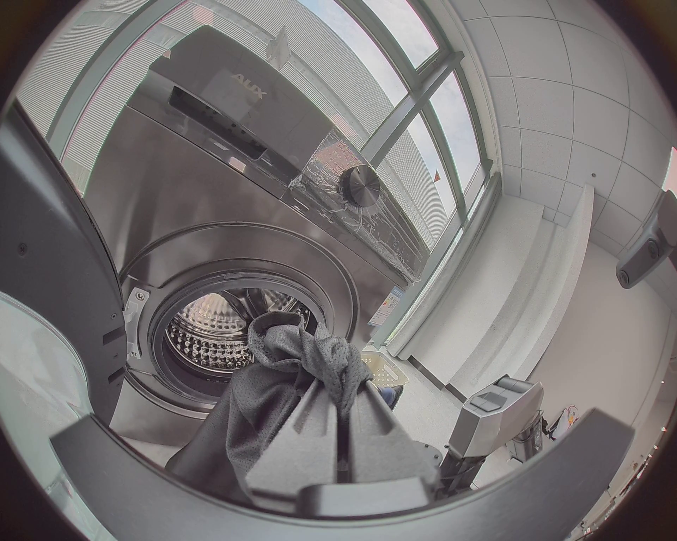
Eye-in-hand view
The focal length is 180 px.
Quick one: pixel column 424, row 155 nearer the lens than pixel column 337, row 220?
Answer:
No.
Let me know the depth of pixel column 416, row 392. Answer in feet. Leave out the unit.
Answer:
5.3
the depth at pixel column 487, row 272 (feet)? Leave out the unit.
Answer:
6.3
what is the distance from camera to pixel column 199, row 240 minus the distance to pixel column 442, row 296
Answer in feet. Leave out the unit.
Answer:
-6.3
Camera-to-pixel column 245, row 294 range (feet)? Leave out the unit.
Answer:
1.7
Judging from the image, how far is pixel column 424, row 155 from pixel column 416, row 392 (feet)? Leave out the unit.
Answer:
7.5
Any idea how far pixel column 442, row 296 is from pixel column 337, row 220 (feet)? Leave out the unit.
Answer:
7.5
